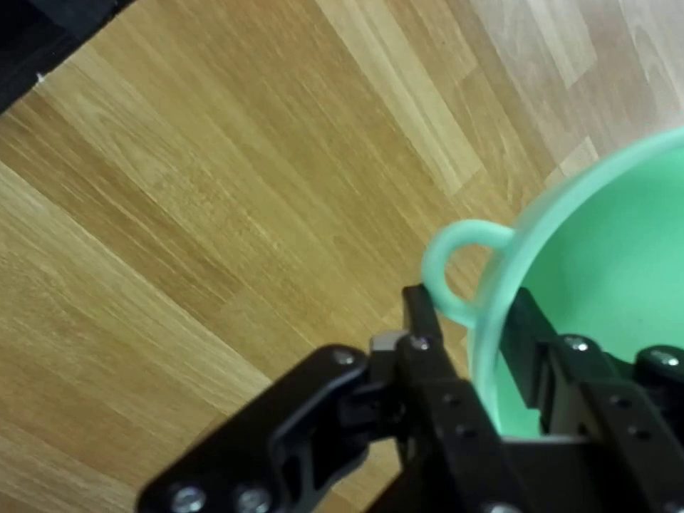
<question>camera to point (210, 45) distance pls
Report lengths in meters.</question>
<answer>0.221 m, roughly.</answer>
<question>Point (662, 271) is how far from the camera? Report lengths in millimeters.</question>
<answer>It's roughly 209 mm from the lens.</answer>
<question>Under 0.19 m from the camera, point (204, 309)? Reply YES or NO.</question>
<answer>NO</answer>
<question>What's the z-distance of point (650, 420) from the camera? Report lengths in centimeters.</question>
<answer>The depth is 9.0 cm.</answer>
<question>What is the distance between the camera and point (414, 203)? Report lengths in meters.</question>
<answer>It's roughly 0.278 m from the lens.</answer>
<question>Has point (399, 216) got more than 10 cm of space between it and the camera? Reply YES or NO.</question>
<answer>YES</answer>
